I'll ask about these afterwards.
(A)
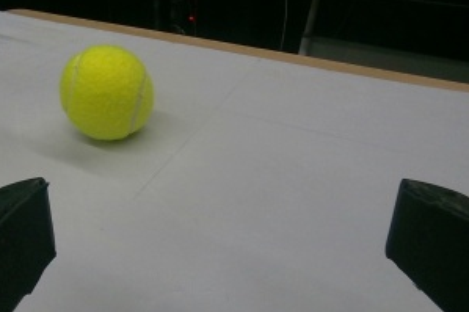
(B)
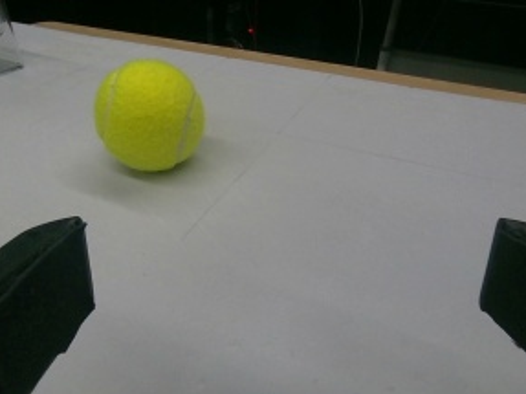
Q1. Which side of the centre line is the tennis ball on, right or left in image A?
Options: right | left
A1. left

